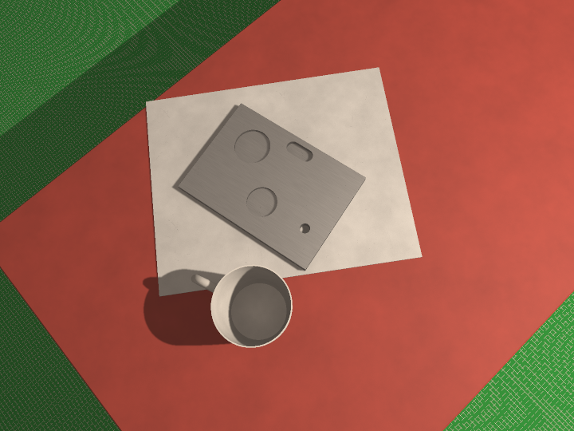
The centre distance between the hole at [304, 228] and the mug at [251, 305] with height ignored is 0.12 m.
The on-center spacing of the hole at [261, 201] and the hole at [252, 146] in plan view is 0.08 m.
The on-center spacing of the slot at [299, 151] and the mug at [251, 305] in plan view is 0.23 m.
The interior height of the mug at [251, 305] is 0.09 m.
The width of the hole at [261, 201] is 0.04 m.
